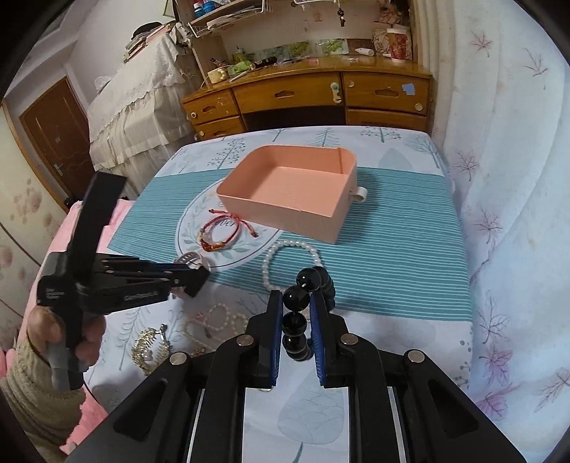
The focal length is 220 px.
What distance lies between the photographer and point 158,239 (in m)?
0.34

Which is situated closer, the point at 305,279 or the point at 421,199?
the point at 305,279

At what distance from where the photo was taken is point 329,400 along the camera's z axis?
16.1cm

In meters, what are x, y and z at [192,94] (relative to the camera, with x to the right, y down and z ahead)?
(-0.567, -0.840, 0.911)

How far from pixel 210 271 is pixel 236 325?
86 mm

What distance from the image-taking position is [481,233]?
351 millimetres

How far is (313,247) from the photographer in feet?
0.83

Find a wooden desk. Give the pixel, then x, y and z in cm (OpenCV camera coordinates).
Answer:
[306, 96], at (5.0, -61.7, 75.9)

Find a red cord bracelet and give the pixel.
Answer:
(221, 232)

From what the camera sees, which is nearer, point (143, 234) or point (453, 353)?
point (453, 353)

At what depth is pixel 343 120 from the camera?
0.81m

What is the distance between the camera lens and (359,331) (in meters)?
0.19

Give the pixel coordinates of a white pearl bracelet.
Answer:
(285, 243)

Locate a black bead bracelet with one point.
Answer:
(298, 297)

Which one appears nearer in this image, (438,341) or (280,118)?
(438,341)

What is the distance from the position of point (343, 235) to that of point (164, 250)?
0.28 metres

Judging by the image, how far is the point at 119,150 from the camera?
1162mm

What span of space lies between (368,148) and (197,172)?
36.1cm

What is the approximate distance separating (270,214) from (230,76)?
114.5 centimetres

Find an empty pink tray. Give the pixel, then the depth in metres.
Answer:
(270, 210), 0.259 metres

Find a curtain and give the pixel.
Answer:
(506,178)

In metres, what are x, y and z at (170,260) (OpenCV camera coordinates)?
(-0.191, 0.023, 0.300)

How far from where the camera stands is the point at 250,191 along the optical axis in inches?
13.43
